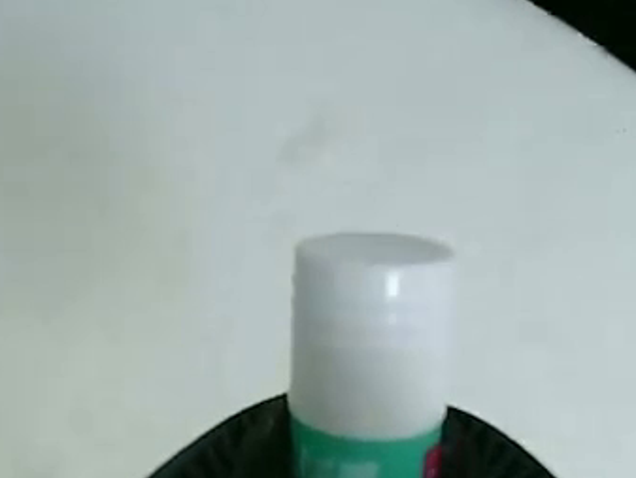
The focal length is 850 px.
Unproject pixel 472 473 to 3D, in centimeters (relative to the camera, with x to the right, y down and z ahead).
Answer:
(2.1, 3.2, 11.3)

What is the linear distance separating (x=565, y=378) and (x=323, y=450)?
0.199 metres

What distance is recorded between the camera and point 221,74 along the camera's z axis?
0.300 meters

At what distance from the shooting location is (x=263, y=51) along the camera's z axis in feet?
0.998

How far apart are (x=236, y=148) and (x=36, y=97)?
2.57 inches

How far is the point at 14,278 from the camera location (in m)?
0.274

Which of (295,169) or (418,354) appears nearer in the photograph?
(418,354)

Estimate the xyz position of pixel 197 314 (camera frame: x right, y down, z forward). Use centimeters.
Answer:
(-3.9, 2.5, 28.1)

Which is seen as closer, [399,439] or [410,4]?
[399,439]

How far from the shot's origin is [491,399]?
0.291 metres

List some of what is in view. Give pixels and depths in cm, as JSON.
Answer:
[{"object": "glue stick", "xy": [365, 456], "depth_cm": 11.9}]

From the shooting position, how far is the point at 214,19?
0.304m

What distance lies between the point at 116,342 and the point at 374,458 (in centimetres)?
17.2

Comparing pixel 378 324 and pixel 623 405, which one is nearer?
pixel 378 324

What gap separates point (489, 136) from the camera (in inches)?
12.26

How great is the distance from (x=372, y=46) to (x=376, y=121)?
2.8cm

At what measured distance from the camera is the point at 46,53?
291 millimetres

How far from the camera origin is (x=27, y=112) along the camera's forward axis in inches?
11.27
